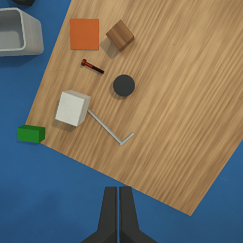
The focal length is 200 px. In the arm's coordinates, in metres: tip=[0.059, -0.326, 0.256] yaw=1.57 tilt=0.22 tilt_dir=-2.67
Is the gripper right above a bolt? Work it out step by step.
Bolt: at (91, 66)
Going straight down, the gripper lands at: (131, 119)
Gap right in the picture ≈ -0.065 m
Gap up in the picture ≈ 0.089 m
Picture right, in the arm's axes = (cos(yaw), sin(yaw)) = (cos(1.57), sin(1.57)) = (0.001, 1.000)
Picture up, in the arm's axes = (-sin(yaw), cos(yaw)) = (-1.000, 0.001)
Move = gap right · picture right + gap up · picture up = -0.065 · (0.001, 1.000) + 0.089 · (-1.000, 0.001) = (-0.089, -0.065) m
Target = tip + move = (0.059, -0.326) + (-0.089, -0.065) = (-0.030, -0.391) m
Distance to move = √((-0.089)² + (-0.065)²) = 0.110 m
Lined up (within 0.02 m)? 0.110 ≥ 0.02, so no
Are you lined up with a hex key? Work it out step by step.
Hex key: at (110, 130)
Going straight down, the gripper lands at: (131, 119)
Gap right in the picture ≈ -0.037 m
Gap up in the picture ≈ -0.019 m
Picture right, in the arm's axes = (cos(yaw), sin(yaw)) = (cos(1.57), sin(1.57)) = (0.001, 1.000)
Picture up, in the arm's axes = (-sin(yaw), cos(yaw)) = (-1.000, 0.001)
Move = gap right · picture right + gap up · picture up = -0.037 · (0.001, 1.000) + (-0.019) · (-1.000, 0.001) = (0.019, -0.037) m
Target = tip + move = (0.059, -0.326) + (0.019, -0.037) = (0.078, -0.363) m
Distance to move = √(0.019² + (-0.037)²) = 0.042 m
Lined up (within 0.02 m)? 0.042 ≥ 0.02, so no
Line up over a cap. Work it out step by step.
Cap: at (123, 85)
Going straight down, the gripper lands at: (131, 119)
Gap right in the picture ≈ -0.012 m
Gap up in the picture ≈ 0.060 m
Picture right, in the arm's axes = (cos(yaw), sin(yaw)) = (cos(1.57), sin(1.57)) = (0.001, 1.000)
Picture up, in the arm's axes = (-sin(yaw), cos(yaw)) = (-1.000, 0.001)
Move = gap right · picture right + gap up · picture up = -0.012 · (0.001, 1.000) + 0.060 · (-1.000, 0.001) = (-0.060, -0.012) m
Target = tip + move = (0.059, -0.326) + (-0.060, -0.012) = (-0.001, -0.338) m
Distance to move = √((-0.060)² + (-0.012)²) = 0.061 m
Already lined up (within 0.02 m)? 0.061 ≥ 0.02, so no
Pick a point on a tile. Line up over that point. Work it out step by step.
Tile: at (84, 34)
Going straight down, the gripper lands at: (131, 119)
Gap right in the picture ≈ -0.076 m
Gap up in the picture ≈ 0.140 m
Picture right, in the arm's axes = (cos(yaw), sin(yaw)) = (cos(1.57), sin(1.57)) = (0.001, 1.000)
Picture up, in the arm's axes = (-sin(yaw), cos(yaw)) = (-1.000, 0.001)
Move = gap right · picture right + gap up · picture up = -0.076 · (0.001, 1.000) + 0.140 · (-1.000, 0.001) = (-0.140, -0.076) m
Target = tip + move = (0.059, -0.326) + (-0.140, -0.076) = (-0.081, -0.402) m
Distance to move = √((-0.140)² + (-0.076)²) = 0.159 m
Already lined up (within 0.02 m)? 0.159 ≥ 0.02, so no
